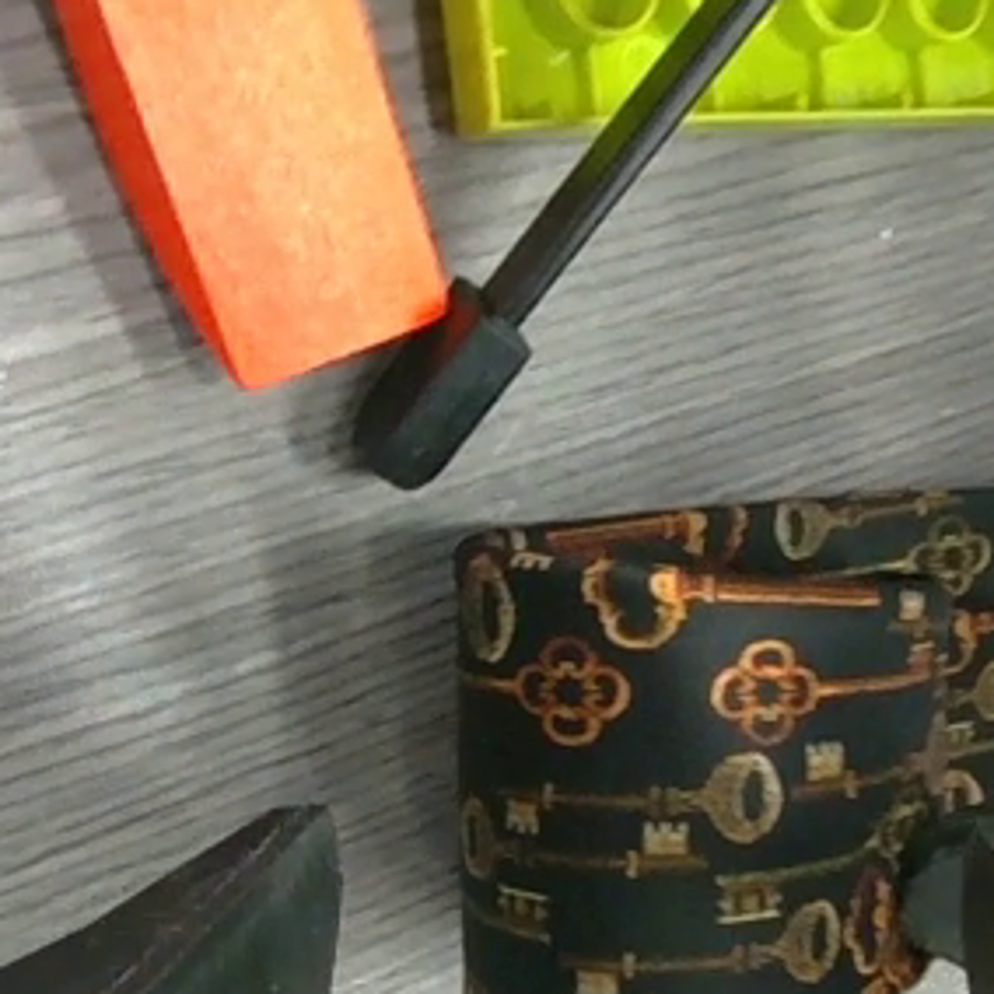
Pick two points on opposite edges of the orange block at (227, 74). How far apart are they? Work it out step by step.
Actual size ≈ 2.7 cm
Edges: (93, 117), (370, 30)
Size in the image = sqrt((370 - 93)^2 + (117 - 30)^2) = 290 px
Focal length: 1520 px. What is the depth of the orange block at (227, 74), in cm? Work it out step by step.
Depth = focal length * actual size / size in the image = 1520 * 2.7 / 290 = 14.2 cm
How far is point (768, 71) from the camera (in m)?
0.180
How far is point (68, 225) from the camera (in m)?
0.148
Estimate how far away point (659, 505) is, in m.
0.188
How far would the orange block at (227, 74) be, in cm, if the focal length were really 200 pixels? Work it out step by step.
Depth = focal length * actual size / size in the image = 200 * 2.7 / 290 = 1.9 cm
